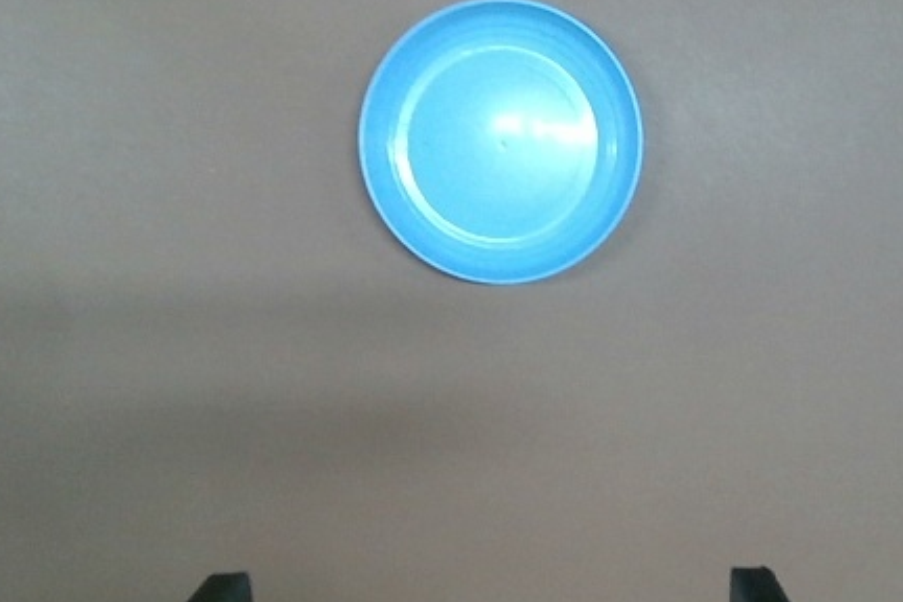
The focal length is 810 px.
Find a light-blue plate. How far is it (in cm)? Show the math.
Location: (502, 130)
Endpoints: (360, 141), (642, 141)
Size in pixels = 642 - 360 = 282 px
True size: about 19.7 cm
Depth = focal length * true size / size in pixels = 810 * 19.7 / 282 = 56.6 cm
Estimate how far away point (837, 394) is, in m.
0.614
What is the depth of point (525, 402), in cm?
60.7
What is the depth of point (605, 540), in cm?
62.1
